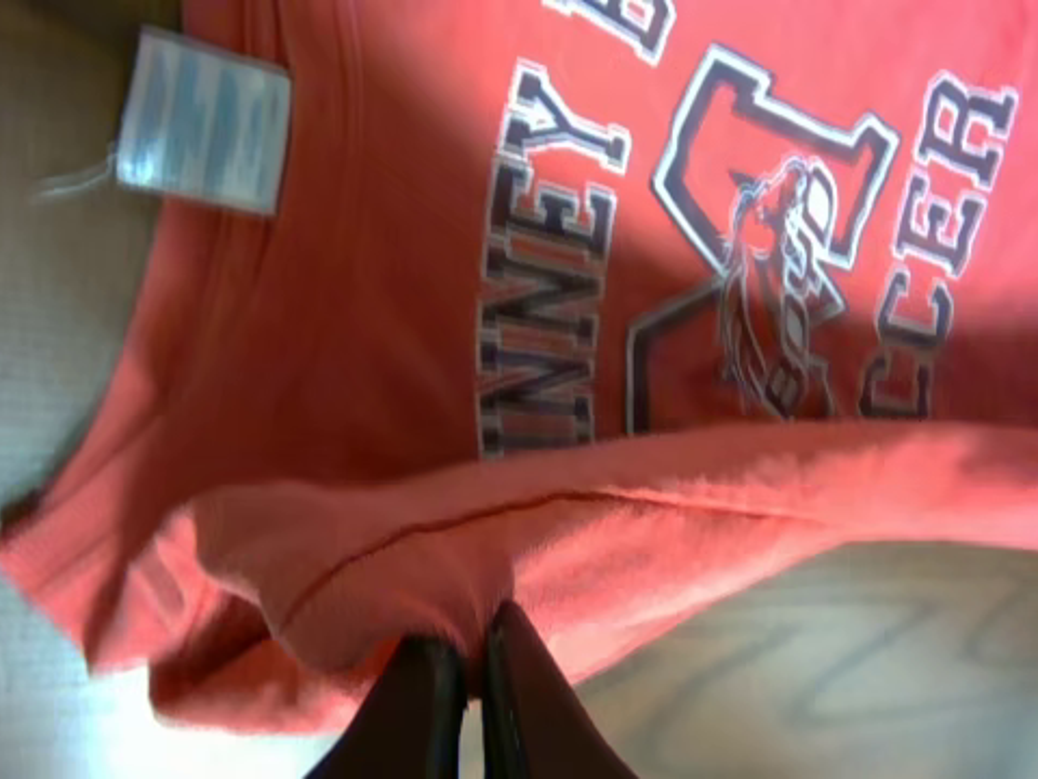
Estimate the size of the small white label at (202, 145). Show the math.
Real size ≈ 3.4 cm
Opposite edges: (192, 196), (222, 52)
Size in pixels = √((222 - 192)² + (196 - 52)²) = 147 px
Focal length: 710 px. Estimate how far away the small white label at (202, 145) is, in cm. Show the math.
Depth = focal length × real size / size in pixels = 710 × 3.4 / 147 = 16.4 cm
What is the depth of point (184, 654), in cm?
18.1
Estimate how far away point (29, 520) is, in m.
0.168
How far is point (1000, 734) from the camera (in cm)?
43.7
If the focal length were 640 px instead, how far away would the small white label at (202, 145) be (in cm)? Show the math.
Depth = focal length × real size / size in pixels = 640 × 3.4 / 147 = 14.8 cm
